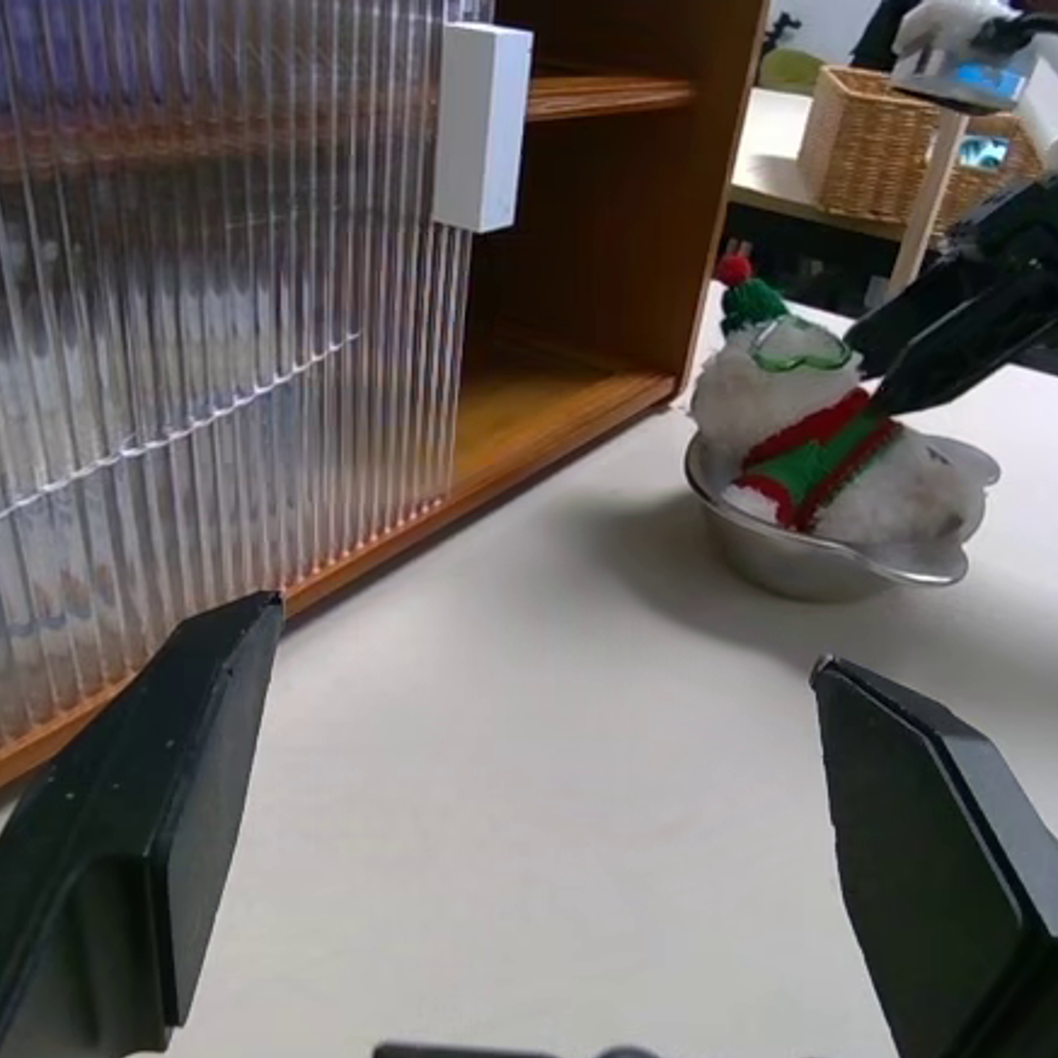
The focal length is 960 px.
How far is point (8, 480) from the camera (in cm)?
22.2
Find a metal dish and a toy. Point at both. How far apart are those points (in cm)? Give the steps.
Metal dish: pixel (797, 567), depth ~ 37.0 cm
Toy: pixel (829, 470), depth ~ 37.3 cm
Gap in the image plane ~ 4.0 cm
Depth gap = 37.3 - 37.0 = 0.3 cm
Straight-line distance = sqrt(gap in the image plane**2 + depth gap**2) = sqrt(4.0**2 + 0.3**2) = 4.0 cm
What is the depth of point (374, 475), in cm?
33.4
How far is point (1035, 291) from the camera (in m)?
0.339
